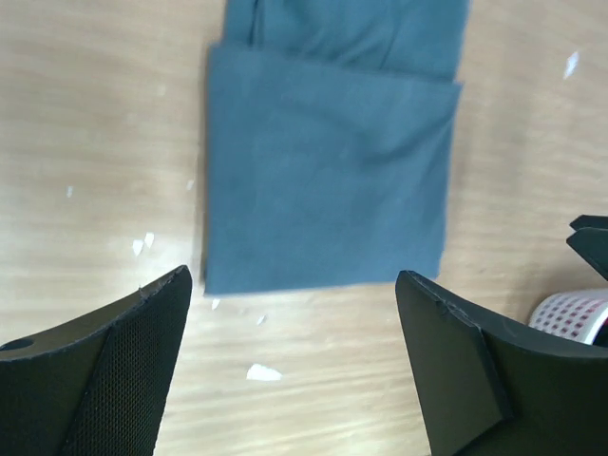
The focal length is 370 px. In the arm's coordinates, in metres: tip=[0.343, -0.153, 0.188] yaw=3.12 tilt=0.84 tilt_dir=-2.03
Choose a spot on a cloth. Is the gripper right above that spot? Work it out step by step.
Cloth: at (332, 94)
Where the gripper would land: (215, 229)
Error right in the picture ≈ 0.095 m
Error up in the picture ≈ 0.105 m
Picture right, in the arm's axes = (cos(yaw), sin(yaw)) = (cos(3.12), sin(3.12)) = (-1.000, 0.022)
Picture up, in the arm's axes = (-sin(yaw), cos(yaw)) = (-0.022, -1.000)
Move = error right · picture right + error up · picture up = 0.095 · (-1.000, 0.022) + 0.105 · (-0.022, -1.000) = (-0.097, -0.103) m
Goal = tip + move = (0.343, -0.153) + (-0.097, -0.103) = (0.246, -0.256) m
Distance to move = √((-0.097)² + (-0.103)²) = 0.141 m
Lined up (within 0.02 m)? 0.141 ≥ 0.02, so no
